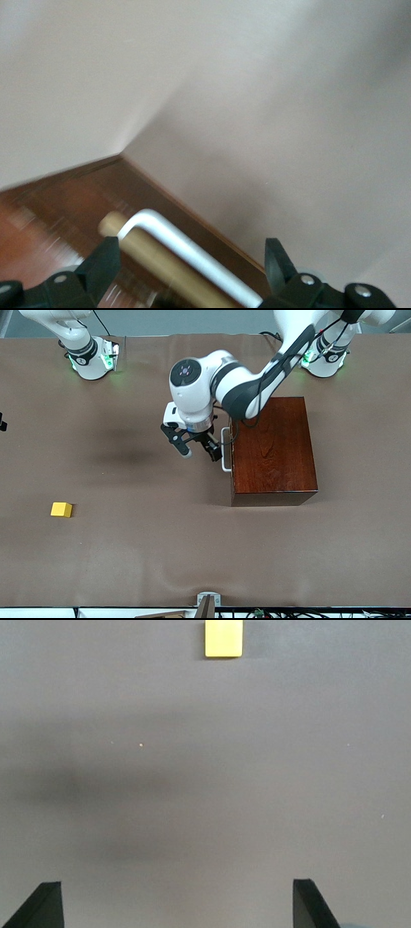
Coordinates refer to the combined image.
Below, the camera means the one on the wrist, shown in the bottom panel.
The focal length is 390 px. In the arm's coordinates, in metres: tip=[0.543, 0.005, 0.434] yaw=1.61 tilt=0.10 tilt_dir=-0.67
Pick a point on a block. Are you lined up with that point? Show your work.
Block: pixel (224, 638)
Spot straight below the gripper: (213, 728)
Gap right in the picture ≈ 0.017 m
Gap up in the picture ≈ 0.129 m
Picture right, in the arm's axes = (cos(yaw), sin(yaw)) = (cos(1.61), sin(1.61)) = (-0.039, 0.999)
Picture up, in the arm's axes = (-sin(yaw), cos(yaw)) = (-0.999, -0.039)
Move = gap right * picture right + gap up * picture up = 0.017 * (-0.039, 0.999) + 0.129 * (-0.999, -0.039) = (-0.130, 0.012) m
Goal = tip + move = (0.543, 0.005) + (-0.130, 0.012) = (0.413, 0.017) m
Distance to move = sqrt((-0.130)^2 + 0.012^2) = 0.131 m
Lined up (within 0.02 m)? 0.131 >= 0.02, so no
